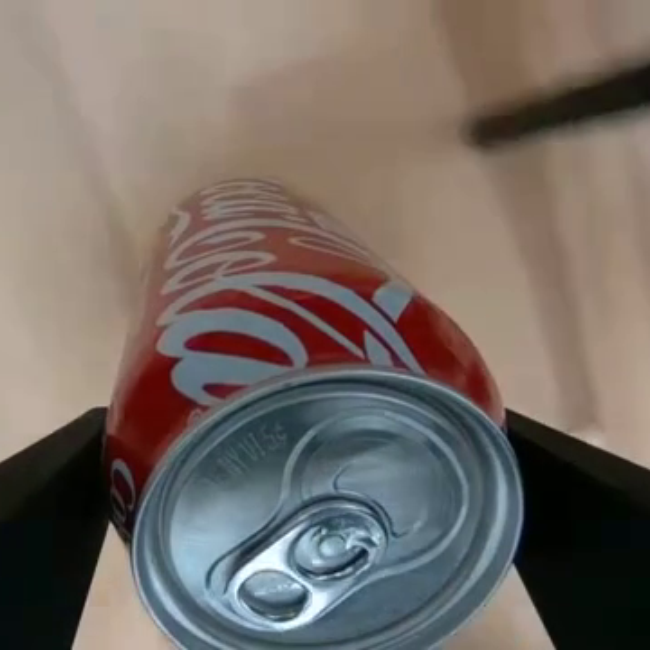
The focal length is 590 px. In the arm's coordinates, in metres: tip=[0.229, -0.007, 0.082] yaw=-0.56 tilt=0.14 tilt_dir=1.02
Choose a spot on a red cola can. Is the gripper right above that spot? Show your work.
Red cola can: at (307, 416)
Spot straight below the gripper: (309, 428)
Gap right in the picture ≈ -0.004 m
Gap up in the picture ≈ 0.016 m
Picture right, in the arm's axes = (cos(yaw), sin(yaw)) = (cos(-0.56), sin(-0.56)) = (0.847, -0.531)
Picture up, in the arm's axes = (-sin(yaw), cos(yaw)) = (0.531, 0.847)
Move = gap right × picture right + gap up × picture up = -0.004 × (0.847, -0.531) + 0.016 × (0.531, 0.847) = (0.005, 0.016) m
Goal = tip + move = (0.229, -0.007) + (0.005, 0.016) = (0.234, 0.009) m
Length of the move = √(0.005² + 0.016²) = 0.017 m
Lined up (within 0.02 m)? 0.017 < 0.02, so yes
